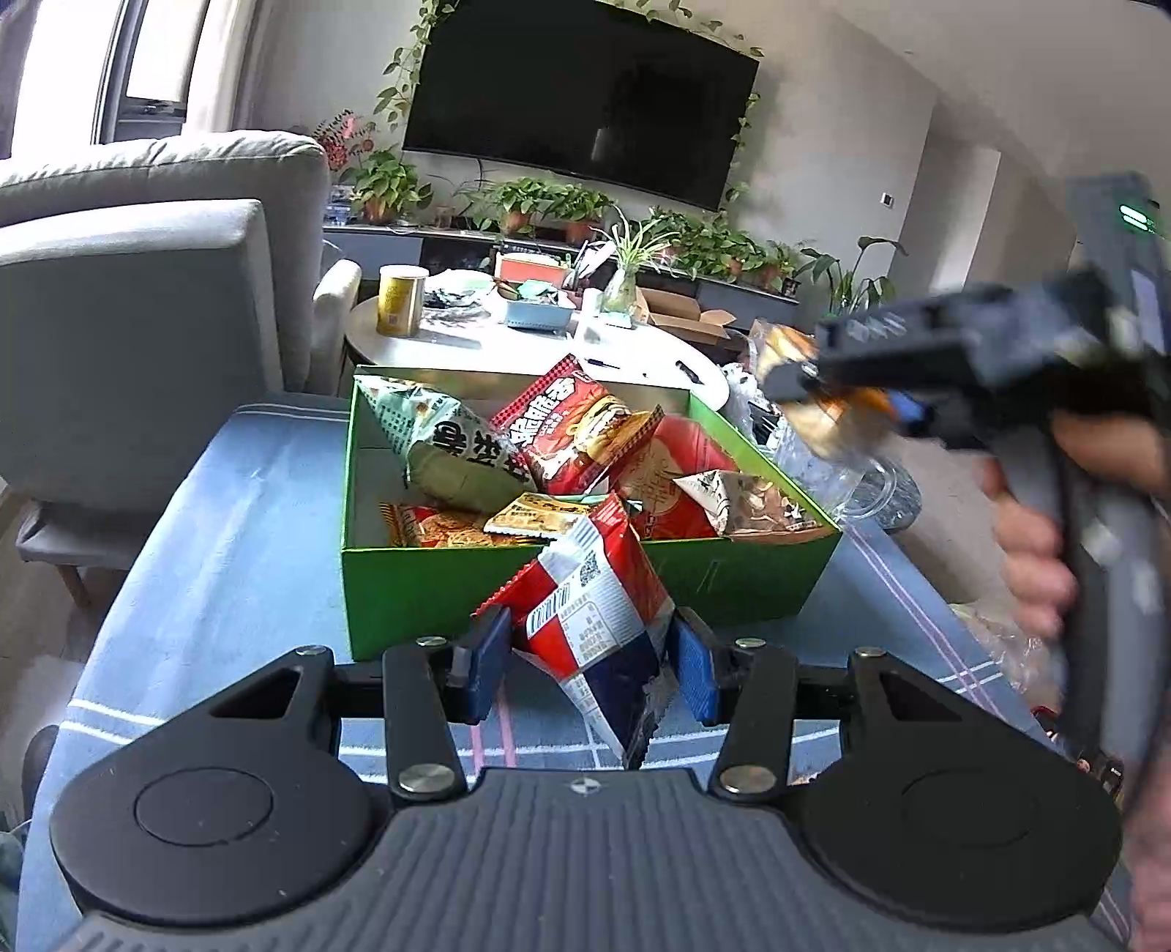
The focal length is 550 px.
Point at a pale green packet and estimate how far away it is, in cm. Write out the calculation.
Pixel: (465, 464)
Edge pixels: (406, 484), (465, 407)
Size in pixels = √((465 − 406)² + (484 − 407)²) = 97 px
Real size ≈ 5.3 cm
Depth = focal length × real size ÷ size in pixels = 550 × 5.3 ÷ 97 = 30.1 cm
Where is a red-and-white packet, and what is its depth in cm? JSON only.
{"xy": [591, 606], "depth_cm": 13.0}
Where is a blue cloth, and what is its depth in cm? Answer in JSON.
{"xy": [238, 576], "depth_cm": 26.0}
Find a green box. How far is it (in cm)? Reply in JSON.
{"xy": [400, 593], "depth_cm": 22.9}
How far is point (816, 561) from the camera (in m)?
0.314
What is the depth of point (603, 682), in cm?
12.5
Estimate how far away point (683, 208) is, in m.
2.537
